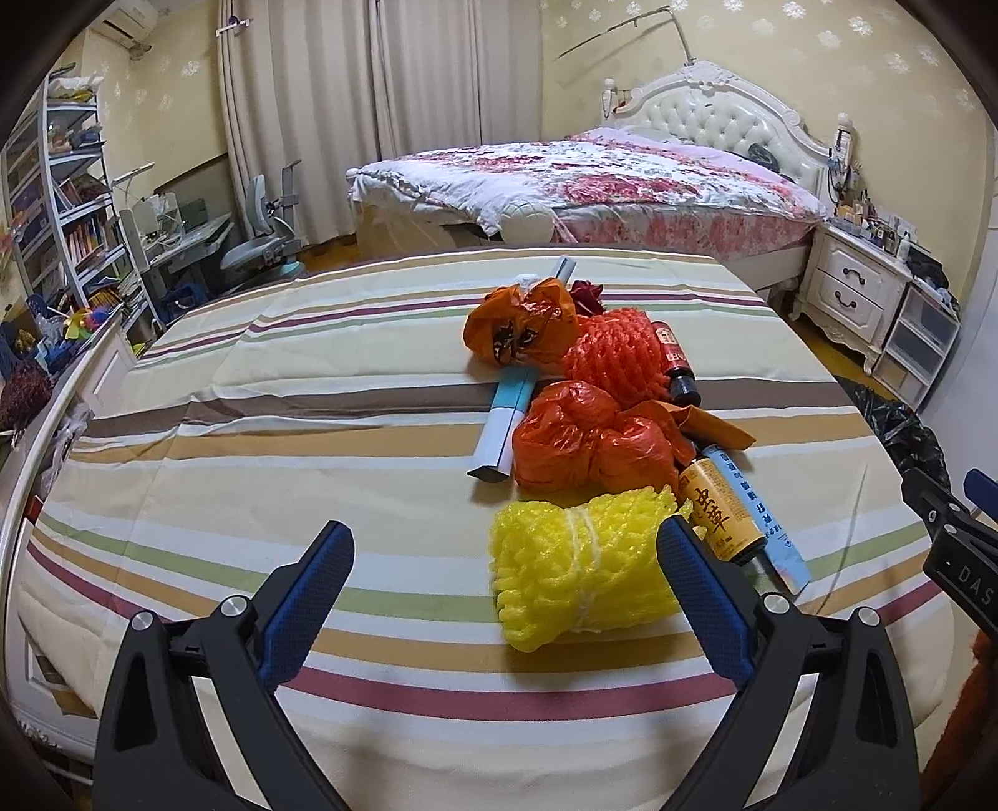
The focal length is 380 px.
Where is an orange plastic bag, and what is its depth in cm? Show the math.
Pixel: (518, 322)
Opposite edges: (513, 285), (525, 358)
Size in the image = √((525 - 513)² + (358 - 285)²) = 74 px
Physical size ≈ 4.6 cm
Distance = focal length · physical size / size in the image = 380 · 4.6 / 74 = 23.6 cm
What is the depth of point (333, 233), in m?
2.408
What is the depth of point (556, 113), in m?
2.521
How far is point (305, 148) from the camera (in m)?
1.869
